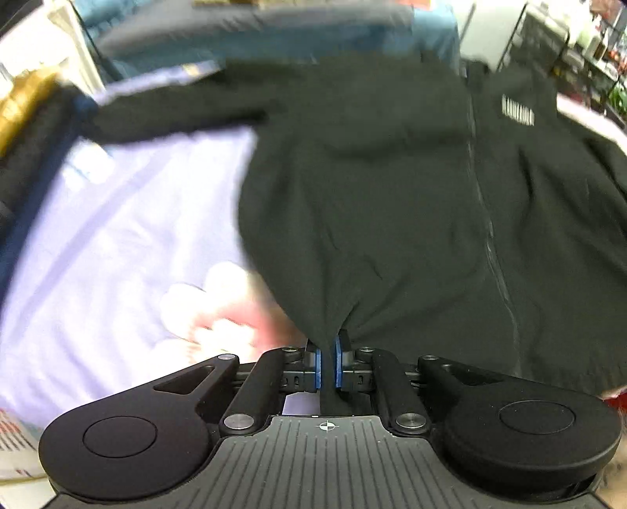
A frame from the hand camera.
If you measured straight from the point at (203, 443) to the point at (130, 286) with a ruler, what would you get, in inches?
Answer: ~10.6in
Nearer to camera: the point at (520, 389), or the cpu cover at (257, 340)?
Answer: cpu cover not visible
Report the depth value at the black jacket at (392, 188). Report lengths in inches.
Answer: ~12.3in
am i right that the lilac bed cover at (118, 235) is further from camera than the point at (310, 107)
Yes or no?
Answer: no
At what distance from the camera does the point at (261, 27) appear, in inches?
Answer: ~28.3in
